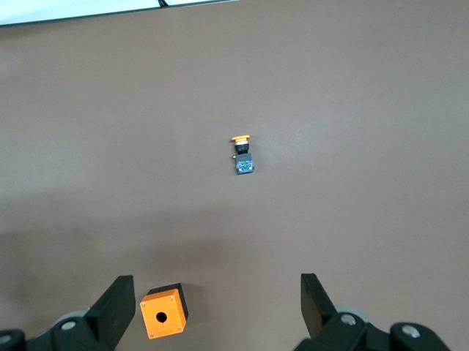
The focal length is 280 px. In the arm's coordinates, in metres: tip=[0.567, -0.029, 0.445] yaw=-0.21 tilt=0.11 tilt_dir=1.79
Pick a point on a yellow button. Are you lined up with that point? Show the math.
Yellow button: pixel (242, 153)
Spot straight below the gripper: (239, 201)
Error right in the image: about 0.009 m
Error up in the image: about 0.102 m
Image right, in the arm's axes = (cos(yaw), sin(yaw)) = (cos(-0.21), sin(-0.21)) = (0.978, -0.208)
Image up, in the arm's axes = (-sin(yaw), cos(yaw)) = (0.208, 0.978)
Move = error right * image right + error up * image up = 0.009 * (0.978, -0.208) + 0.102 * (0.208, 0.978) = (0.030, 0.098) m
Target = tip + move = (0.567, -0.029) + (0.030, 0.098) = (0.597, 0.069) m
Distance to move = sqrt(0.030^2 + 0.098^2) = 0.102 m
Lined up (within 0.02 m)? 0.102 >= 0.02, so no
